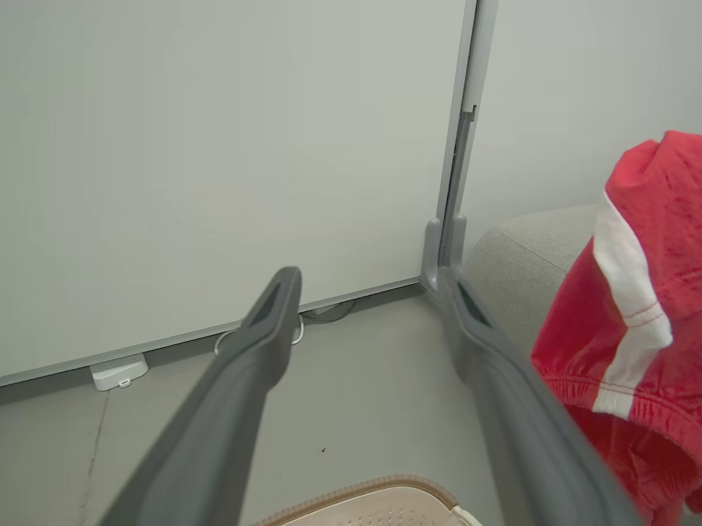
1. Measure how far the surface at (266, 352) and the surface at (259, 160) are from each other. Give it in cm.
61.3 centimeters
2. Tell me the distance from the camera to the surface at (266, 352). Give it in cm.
Roughly 8.0 centimeters.
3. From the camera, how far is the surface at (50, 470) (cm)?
Depth: 58.8 centimeters.
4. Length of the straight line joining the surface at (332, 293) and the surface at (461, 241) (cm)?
36.7 centimeters or so.
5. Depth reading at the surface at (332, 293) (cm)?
Looks like 84.8 centimeters.
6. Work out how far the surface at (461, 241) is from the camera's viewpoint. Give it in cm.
About 92.5 centimeters.
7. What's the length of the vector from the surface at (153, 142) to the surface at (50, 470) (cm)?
Around 54.5 centimeters.
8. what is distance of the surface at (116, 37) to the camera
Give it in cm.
Roughly 48.9 centimeters from the viewpoint.
